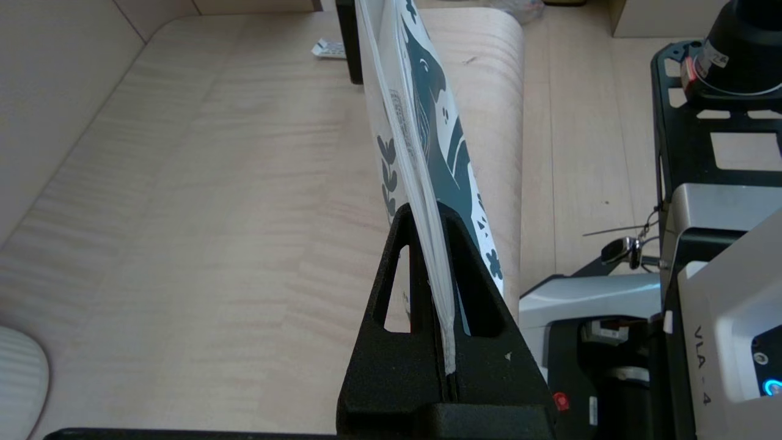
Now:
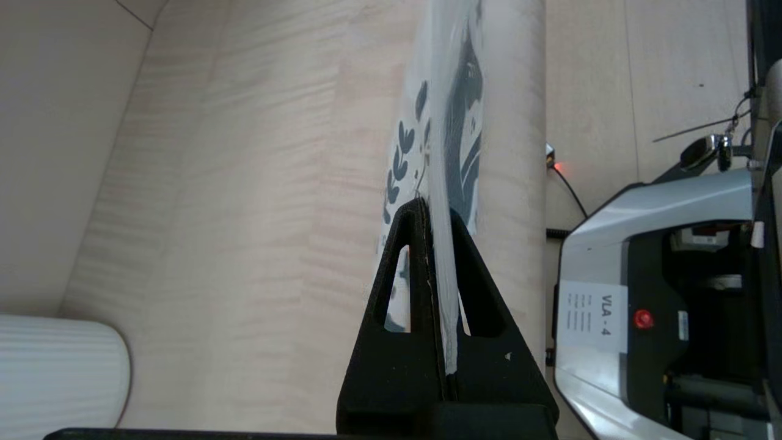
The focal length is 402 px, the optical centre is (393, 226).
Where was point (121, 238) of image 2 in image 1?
[65, 240]
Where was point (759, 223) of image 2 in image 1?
[669, 312]
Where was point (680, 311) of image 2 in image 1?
[591, 397]
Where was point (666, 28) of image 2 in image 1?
[581, 152]
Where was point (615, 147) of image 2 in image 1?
[537, 242]
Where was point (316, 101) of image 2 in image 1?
[318, 139]
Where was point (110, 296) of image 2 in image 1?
[36, 302]
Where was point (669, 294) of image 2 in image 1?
[582, 380]
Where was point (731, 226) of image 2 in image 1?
[631, 323]
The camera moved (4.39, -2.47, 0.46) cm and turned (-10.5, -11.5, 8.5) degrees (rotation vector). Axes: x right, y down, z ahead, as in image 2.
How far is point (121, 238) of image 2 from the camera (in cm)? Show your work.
In image 1: (65, 240)
Lens distortion: small
Without the rotation = (65, 240) rotated by (10.5, 11.5, -8.5) degrees = (181, 206)
Parallax in x = 181 − 121 = 60 px
Pixels from centre = 181 − 393 = -212 px
Depth = (focal length × move right − pixels from centre × move ahead) / parallax = (402 × 4.39 − (-212) × 0.46) / 60 = (1764.78 − (-97.52)) / 60 = 1862.3 / 60 = 31.0 cm
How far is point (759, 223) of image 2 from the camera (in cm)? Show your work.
In image 1: (669, 312)
Lens distortion: small
Without the rotation = (669, 312) rotated by (10.5, 11.5, -8.5) degrees = (809, 191)
Parallax in x = 809 − 759 = 50 px
Pixels from centre = 809 − 393 = 416 px
Depth = (focal length × move right − pixels from centre × move ahead) / parallax = (402 × 4.39 − 416 × 0.46) / 50 = (1764.78 − 191.36) / 50 = 1573.42 / 50 = 31.5 cm
